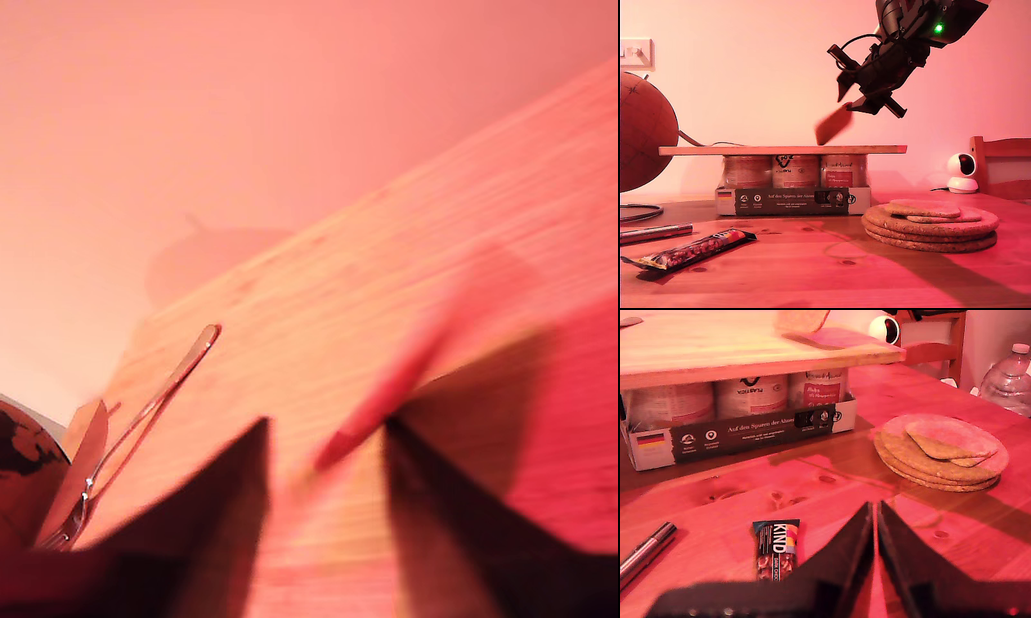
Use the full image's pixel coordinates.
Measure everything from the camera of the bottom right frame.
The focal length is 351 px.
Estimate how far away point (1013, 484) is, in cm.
50.2
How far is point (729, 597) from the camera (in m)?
0.06
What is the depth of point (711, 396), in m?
0.46
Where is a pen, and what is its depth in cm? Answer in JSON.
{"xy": [640, 556], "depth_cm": 30.0}
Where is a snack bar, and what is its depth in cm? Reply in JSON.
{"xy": [776, 548], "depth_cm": 32.4}
